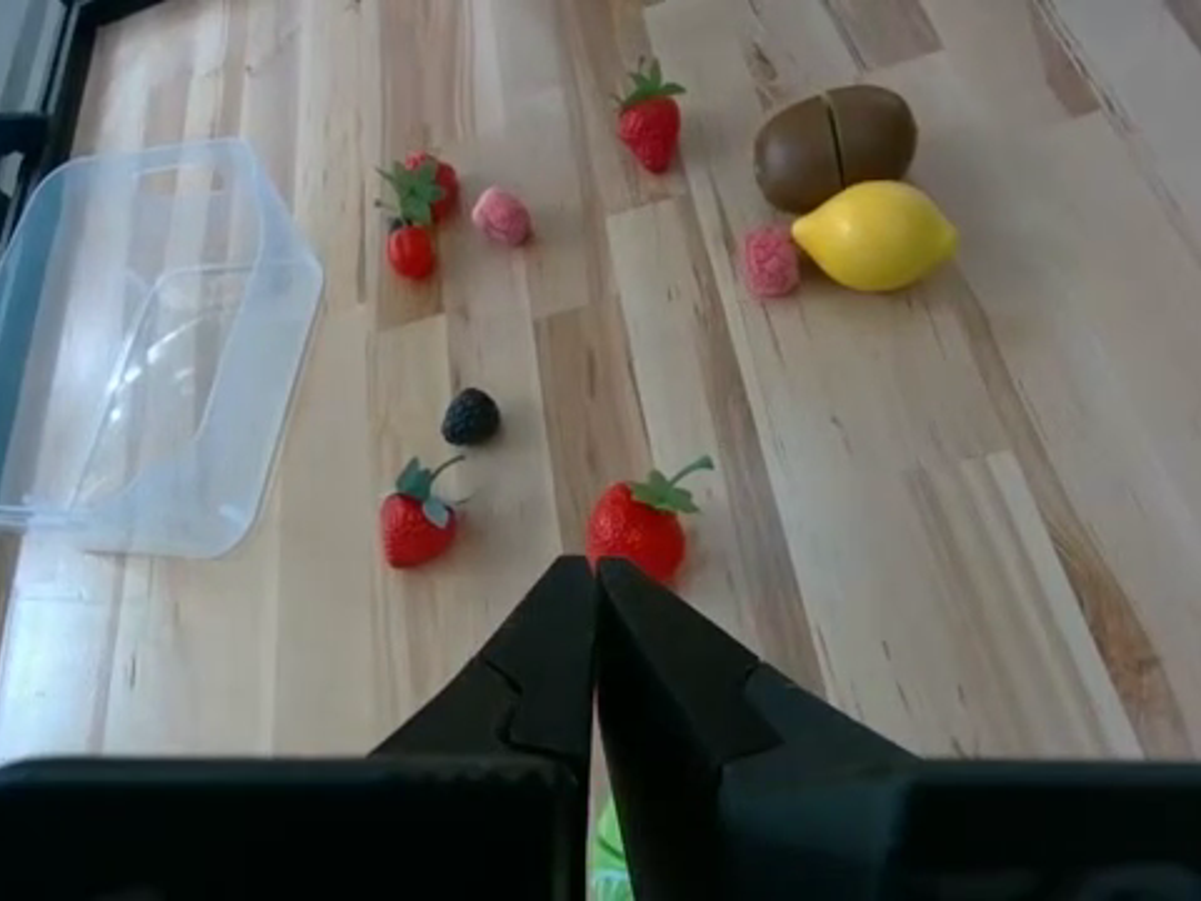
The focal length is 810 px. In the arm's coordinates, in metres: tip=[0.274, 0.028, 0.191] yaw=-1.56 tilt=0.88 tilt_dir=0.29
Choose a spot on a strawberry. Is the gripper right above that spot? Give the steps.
Strawberry: pixel (634, 529)
Going straight down, the gripper lands at: (743, 769)
Offset right in the image ≈ -0.027 m
Offset up in the image ≈ 0.079 m
Image right, in the arm's axes = (cos(yaw), sin(yaw)) = (cos(-1.56), sin(-1.56)) = (0.011, -1.000)
Image up, in the arm's axes = (-sin(yaw), cos(yaw)) = (1.000, 0.011)
Move = offset right * image right + offset up * image up = -0.027 * (0.011, -1.000) + 0.079 * (1.000, 0.011) = (0.079, 0.028) m
Target = tip + move = (0.274, 0.028) + (0.079, 0.028) = (0.353, 0.056) m
Distance to move = sqrt(0.079^2 + 0.028^2) = 0.084 m
Lined up (within 0.02 m)? 0.084 >= 0.02, so no
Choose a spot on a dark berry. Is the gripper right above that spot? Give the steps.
Dark berry: pixel (471, 421)
Going straight down, the gripper lands at: (743, 769)
Offset right in the image ≈ -0.096 m
Offset up in the image ≈ 0.142 m
Image right, in the arm's axes = (cos(yaw), sin(yaw)) = (cos(-1.56), sin(-1.56)) = (0.011, -1.000)
Image up, in the arm's axes = (-sin(yaw), cos(yaw)) = (1.000, 0.011)
Move = offset right * image right + offset up * image up = -0.096 * (0.011, -1.000) + 0.142 * (1.000, 0.011) = (0.141, 0.098) m
Target = tip + move = (0.274, 0.028) + (0.141, 0.098) = (0.415, 0.126) m
Distance to move = sqrt(0.141^2 + 0.098^2) = 0.172 m
Lined up (within 0.02 m)? 0.172 >= 0.02, so no
